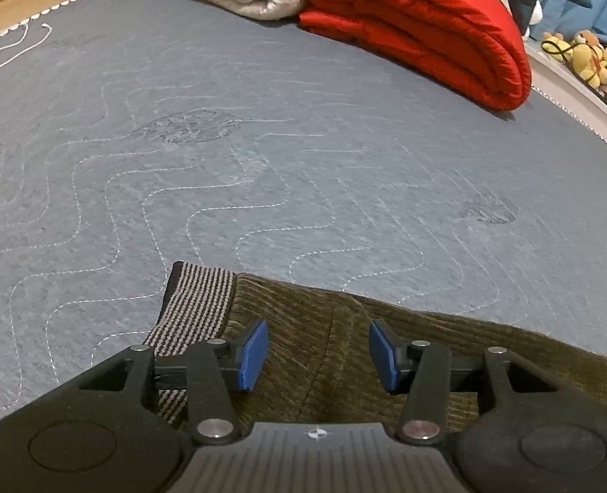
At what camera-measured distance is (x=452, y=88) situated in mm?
758

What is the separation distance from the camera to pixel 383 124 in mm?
543

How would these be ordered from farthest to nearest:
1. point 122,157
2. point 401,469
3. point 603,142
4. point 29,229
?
point 603,142 → point 122,157 → point 29,229 → point 401,469

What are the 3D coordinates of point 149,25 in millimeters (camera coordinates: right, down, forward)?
(-343, -480, 599)

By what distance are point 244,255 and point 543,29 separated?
200.4 cm

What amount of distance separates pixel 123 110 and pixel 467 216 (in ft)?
1.651

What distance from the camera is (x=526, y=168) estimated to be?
611 millimetres

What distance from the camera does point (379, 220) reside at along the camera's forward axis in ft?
1.314

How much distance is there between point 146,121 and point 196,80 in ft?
0.438

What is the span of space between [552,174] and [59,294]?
89.4cm

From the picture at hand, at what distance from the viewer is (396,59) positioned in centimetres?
77.0

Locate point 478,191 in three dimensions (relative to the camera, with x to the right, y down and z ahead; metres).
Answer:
(0.275, -0.087, 0.500)

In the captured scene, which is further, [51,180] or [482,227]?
[482,227]

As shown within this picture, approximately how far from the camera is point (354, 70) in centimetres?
65.6

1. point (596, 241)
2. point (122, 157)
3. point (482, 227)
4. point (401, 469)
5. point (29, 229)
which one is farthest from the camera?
point (596, 241)

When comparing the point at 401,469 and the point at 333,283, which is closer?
the point at 401,469

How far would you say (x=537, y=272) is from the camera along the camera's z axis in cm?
42.0

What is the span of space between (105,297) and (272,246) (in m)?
0.165

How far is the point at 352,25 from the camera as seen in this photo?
71.4 cm

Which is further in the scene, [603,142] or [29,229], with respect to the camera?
[603,142]

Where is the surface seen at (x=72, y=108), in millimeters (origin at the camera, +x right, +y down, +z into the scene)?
(-333, -195, 391)

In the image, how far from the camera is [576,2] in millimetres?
531

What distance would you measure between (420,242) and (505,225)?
0.179 meters
